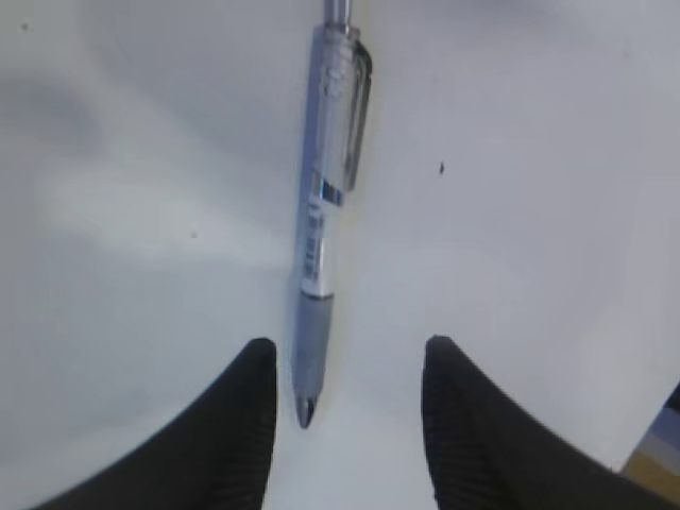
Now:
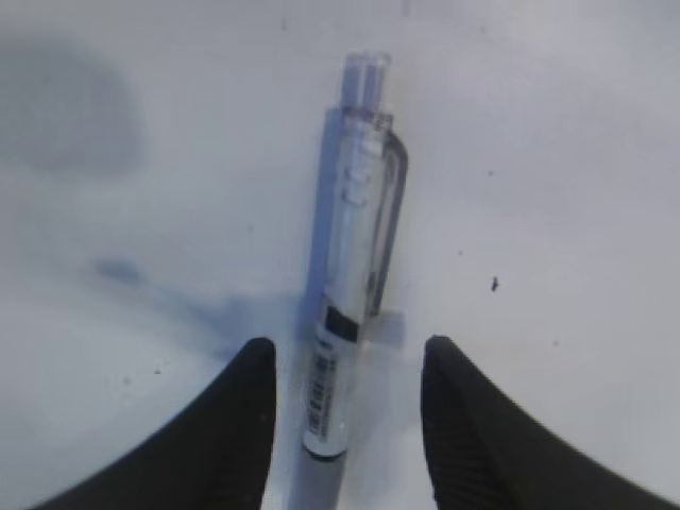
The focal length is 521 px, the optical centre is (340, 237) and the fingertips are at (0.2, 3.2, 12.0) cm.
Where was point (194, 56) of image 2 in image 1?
out of view
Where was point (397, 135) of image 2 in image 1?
[363, 44]
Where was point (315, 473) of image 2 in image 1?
[311, 310]
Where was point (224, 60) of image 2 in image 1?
out of view
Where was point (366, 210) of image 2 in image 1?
[342, 101]
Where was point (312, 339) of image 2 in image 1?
[305, 204]
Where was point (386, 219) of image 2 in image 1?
[357, 112]
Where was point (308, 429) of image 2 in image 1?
[304, 276]
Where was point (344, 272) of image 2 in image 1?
[328, 150]
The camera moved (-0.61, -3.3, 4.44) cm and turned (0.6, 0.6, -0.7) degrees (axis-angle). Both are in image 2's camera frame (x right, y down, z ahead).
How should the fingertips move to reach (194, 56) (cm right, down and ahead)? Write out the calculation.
In image 1: out of view, so can't triangulate
Estimated depth: about 10.5 cm
Right of the camera = (x - centre x) * depth / focal length = (194 - 340) * 10.5 / 521 = -2.9 cm
Down from the camera = (y - centre y) * depth / focal length = (56 - 237) * 10.5 / 521 = -3.6 cm
From the fingertips = (right, down, depth) - fingertips = (-2.9, -3.6, 10.5) - (0.2, 3.2, 12.0) = (-3.1, -6.8, -1.5) cm
Would the fingertips close on that exact spot? no
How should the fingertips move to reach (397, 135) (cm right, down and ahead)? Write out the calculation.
In image 1: (363, 44)
Lens distortion: small
Without the rotation = (363, 44) rotated by (-0.6, -0.6, 0.7) degrees = (360, 51)
Disparity in y = 51 - 135 = -84 px
Pixels from centre = 51 - 237 = -186 px
Depth = (focal length * move down - pixels from centre * move ahead) / disparity = (521 * (-3.3) - (-186) * 4.44) / (-84) = (-1719.3 - (-825.84)) / (-84) = -893.46 / (-84) = 10.6 cm
Right of the camera = (x - centre x) * depth / focal length = (397 - 340) * 10.6 / 521 = 1.2 cm
Down from the camera = (y - centre y) * depth / focal length = (135 - 237) * 10.6 / 521 = -2.1 cm
From the fingertips = (right, down, depth) - fingertips = (1.2, -2.1, 10.6) - (0.2, 3.2, 12.0) = (1.0, -5.3, -1.4) cm
Would the fingertips close on that exact spot? no
